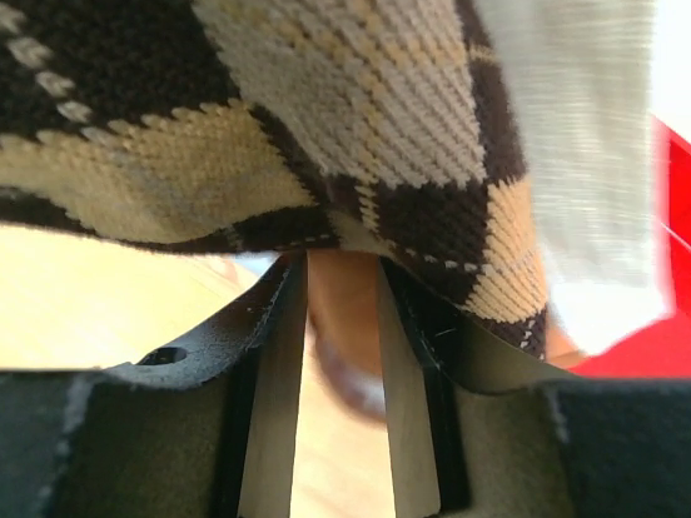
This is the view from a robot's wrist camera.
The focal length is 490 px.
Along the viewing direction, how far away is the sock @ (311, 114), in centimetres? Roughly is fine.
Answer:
About 8 cm
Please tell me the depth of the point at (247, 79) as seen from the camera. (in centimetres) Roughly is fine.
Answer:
About 8 cm
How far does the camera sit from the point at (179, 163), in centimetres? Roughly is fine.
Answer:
About 8 cm
